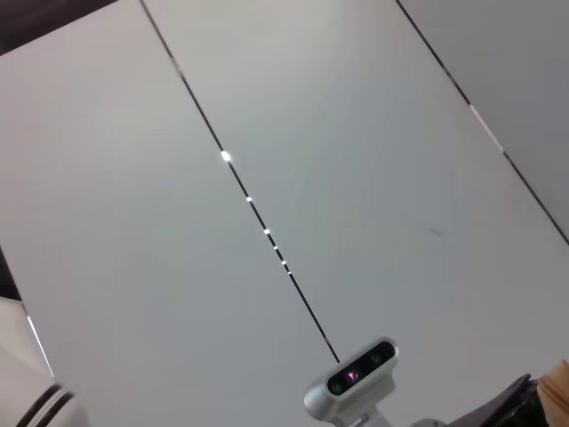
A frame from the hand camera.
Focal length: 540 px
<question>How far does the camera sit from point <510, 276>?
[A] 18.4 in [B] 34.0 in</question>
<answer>B</answer>
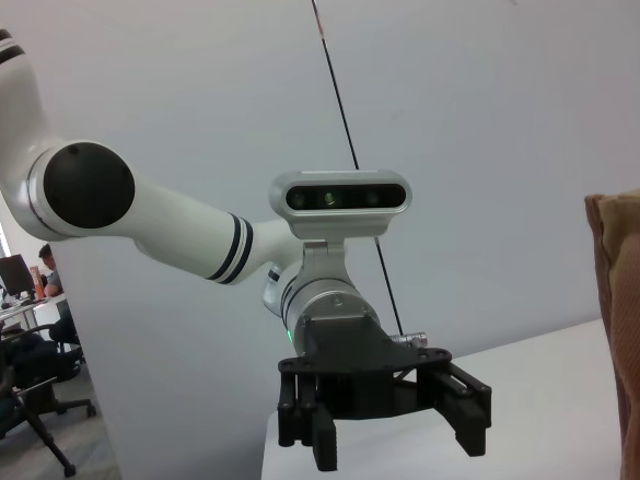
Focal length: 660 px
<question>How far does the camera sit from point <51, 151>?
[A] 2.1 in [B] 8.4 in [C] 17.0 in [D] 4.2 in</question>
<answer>C</answer>
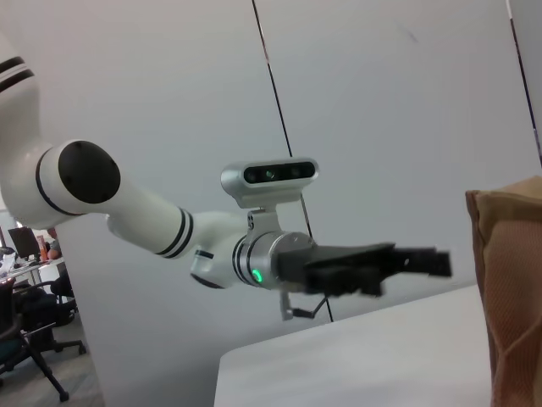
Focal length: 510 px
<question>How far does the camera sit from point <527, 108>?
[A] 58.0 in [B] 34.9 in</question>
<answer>B</answer>
